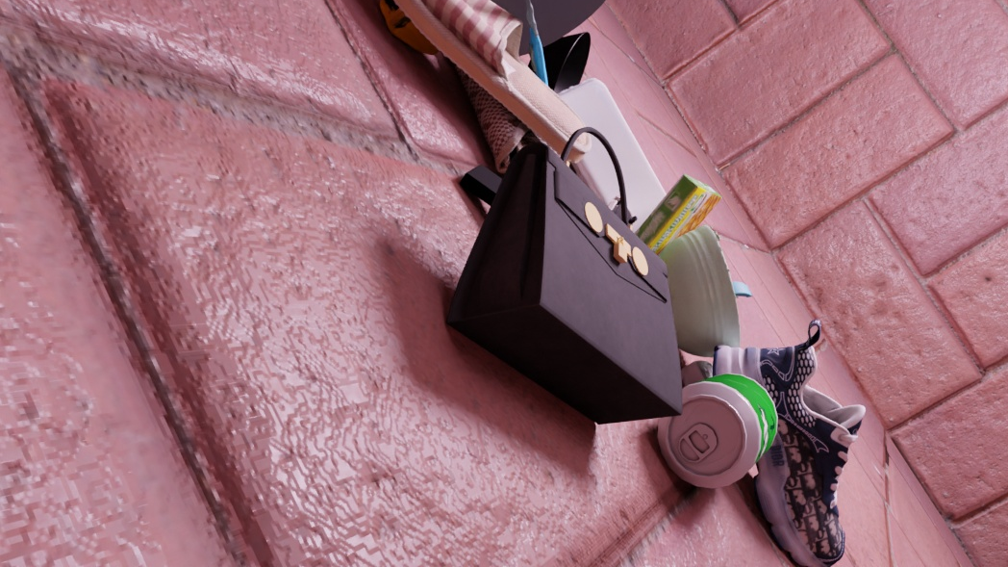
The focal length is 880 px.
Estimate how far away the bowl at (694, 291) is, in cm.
98.1
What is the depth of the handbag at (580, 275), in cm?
63.5
